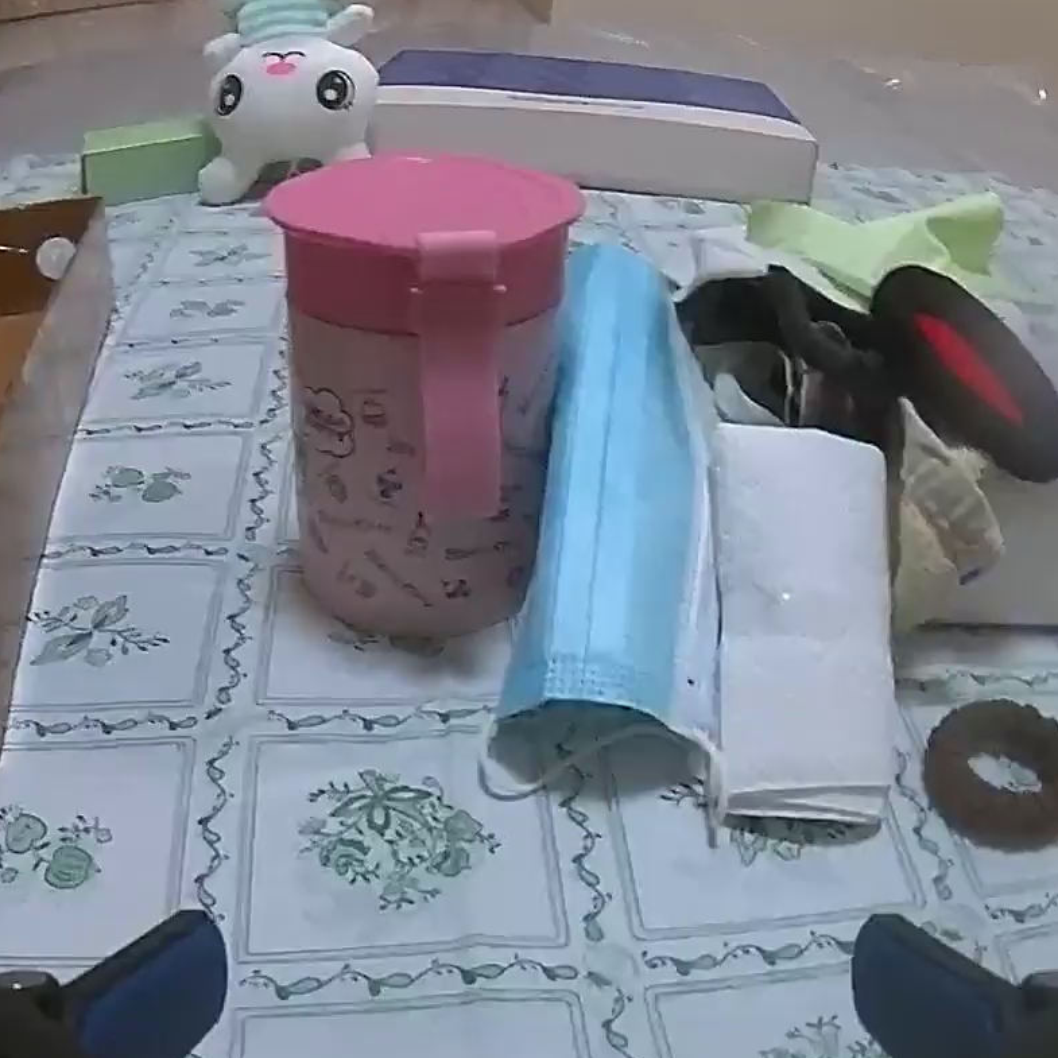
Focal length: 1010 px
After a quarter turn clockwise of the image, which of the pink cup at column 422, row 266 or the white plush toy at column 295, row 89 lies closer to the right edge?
The white plush toy.
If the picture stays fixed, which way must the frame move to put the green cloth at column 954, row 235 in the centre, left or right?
Right.
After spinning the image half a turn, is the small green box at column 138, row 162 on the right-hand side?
Yes.
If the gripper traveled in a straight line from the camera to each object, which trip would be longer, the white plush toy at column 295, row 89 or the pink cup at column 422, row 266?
The white plush toy.
